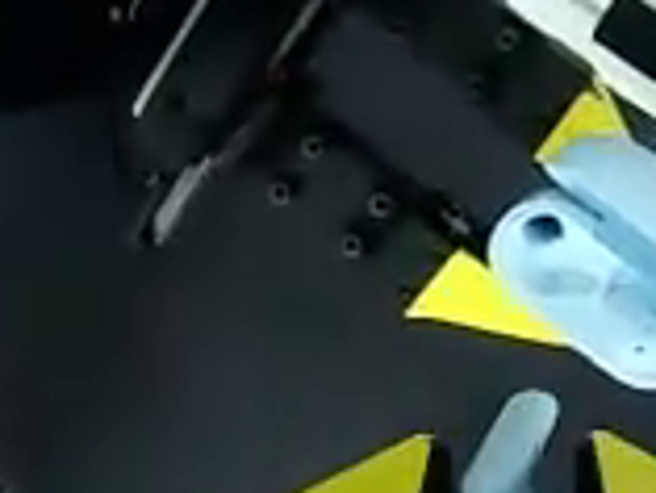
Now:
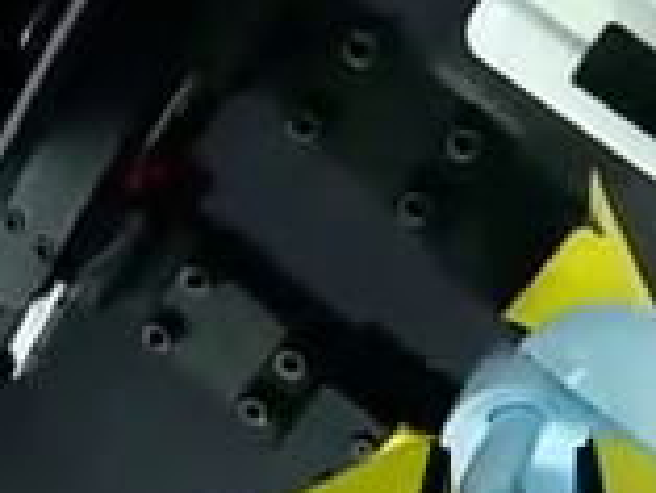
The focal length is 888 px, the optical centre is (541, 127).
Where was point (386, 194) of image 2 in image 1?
[451, 77]
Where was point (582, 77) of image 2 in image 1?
[600, 35]
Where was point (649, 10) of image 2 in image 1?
out of view
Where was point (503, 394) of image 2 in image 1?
[530, 209]
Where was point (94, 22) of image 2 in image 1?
out of view
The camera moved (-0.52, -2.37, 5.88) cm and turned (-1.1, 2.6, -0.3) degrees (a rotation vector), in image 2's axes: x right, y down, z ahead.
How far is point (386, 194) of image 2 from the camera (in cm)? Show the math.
In image 1: (451, 77)
Lens distortion: small
Corrected for the turn = (451, 77) rotated by (1.1, -2.6, 0.3) degrees = (410, 59)
Shift in y = 59 - 194 = -135 px
Pixels from centre = 59 - 127 = -68 px
Depth = (focal length × move down - pixels from centre × move ahead) / shift = (888 × (-2.37) - (-68) × 5.88) / (-135) = (-2104.56 - (-399.84)) / (-135) = -1704.72 / (-135) = 12.6 cm
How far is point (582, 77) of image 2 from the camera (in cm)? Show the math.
In image 1: (600, 35)
Lens distortion: small
Corrected for the turn = (600, 35) rotated by (1.1, -2.6, 0.3) degrees = (560, 18)
Shift in y = 18 - 77 = -59 px
Pixels from centre = 18 - 127 = -109 px
Depth = (focal length × move down - pixels from centre × move ahead) / shift = (888 × (-2.37) - (-109) × 5.88) / (-59) = (-2104.56 - (-640.92)) / (-59) = -1463.64 / (-59) = 24.8 cm
